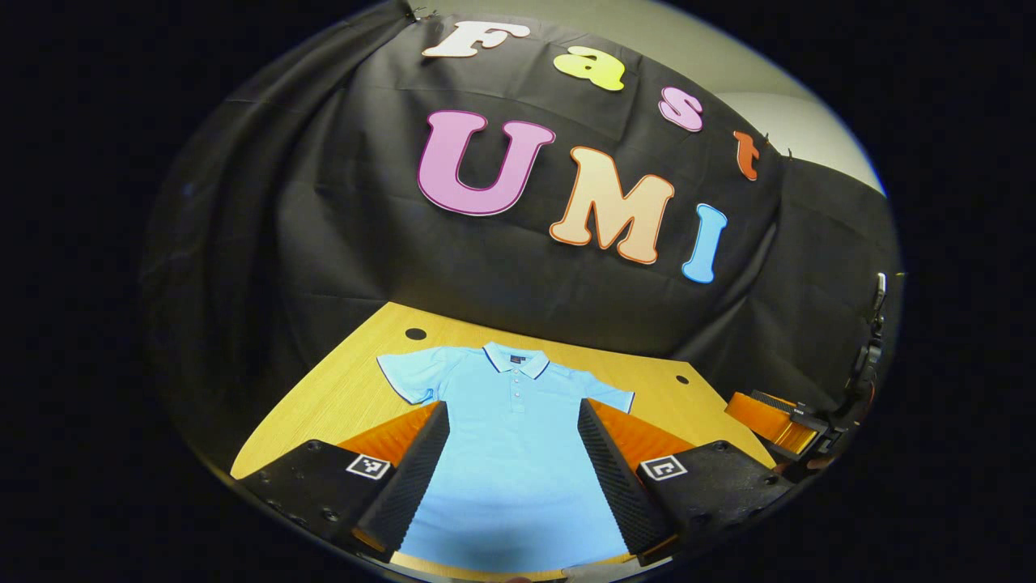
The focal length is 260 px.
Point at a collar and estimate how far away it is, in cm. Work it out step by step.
Location: (498, 353)
Endpoints: (486, 355), (546, 366)
Span in pixels = sqrt((546 - 486)**2 + (366 - 355)**2) = 61 px
Actual span ~ 14.1 cm
Distance = focal length * actual span / span in pixels = 260 * 14.1 / 61 = 60.1 cm
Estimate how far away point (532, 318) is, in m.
0.71
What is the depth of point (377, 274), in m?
0.64
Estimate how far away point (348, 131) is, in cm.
44.8
